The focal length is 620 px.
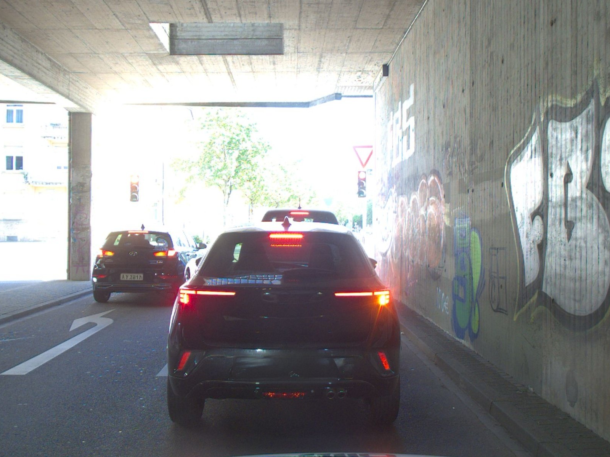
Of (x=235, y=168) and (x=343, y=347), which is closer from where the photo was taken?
(x=343, y=347)

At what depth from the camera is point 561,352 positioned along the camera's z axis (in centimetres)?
502

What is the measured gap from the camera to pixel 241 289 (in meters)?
4.27

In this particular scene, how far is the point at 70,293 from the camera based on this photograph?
12.8 metres

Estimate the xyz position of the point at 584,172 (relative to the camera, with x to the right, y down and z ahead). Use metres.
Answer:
(2.11, -0.40, 4.63)

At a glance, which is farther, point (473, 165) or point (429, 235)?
point (429, 235)

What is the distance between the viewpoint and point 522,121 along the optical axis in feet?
19.3

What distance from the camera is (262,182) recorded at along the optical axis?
6024 cm

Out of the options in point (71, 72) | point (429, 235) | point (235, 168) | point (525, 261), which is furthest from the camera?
point (235, 168)

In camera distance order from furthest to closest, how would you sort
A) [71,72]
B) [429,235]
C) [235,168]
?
1. [235,168]
2. [71,72]
3. [429,235]

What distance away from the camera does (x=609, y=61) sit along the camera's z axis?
14.0 feet

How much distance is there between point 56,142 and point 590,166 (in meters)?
48.0

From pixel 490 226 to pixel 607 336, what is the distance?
2.62m

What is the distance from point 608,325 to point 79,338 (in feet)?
21.3

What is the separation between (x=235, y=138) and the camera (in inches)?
2120

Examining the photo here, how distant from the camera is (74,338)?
26.7 feet

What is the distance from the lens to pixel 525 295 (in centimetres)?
580

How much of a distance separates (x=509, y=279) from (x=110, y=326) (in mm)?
5854

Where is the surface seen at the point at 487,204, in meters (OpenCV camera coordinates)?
(2.05, -0.25, 6.87)

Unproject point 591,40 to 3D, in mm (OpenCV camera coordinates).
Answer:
(2133, -1336, 4550)

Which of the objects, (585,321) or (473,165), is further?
(473,165)

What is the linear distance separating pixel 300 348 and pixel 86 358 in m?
3.82

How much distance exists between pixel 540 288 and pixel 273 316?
102 inches
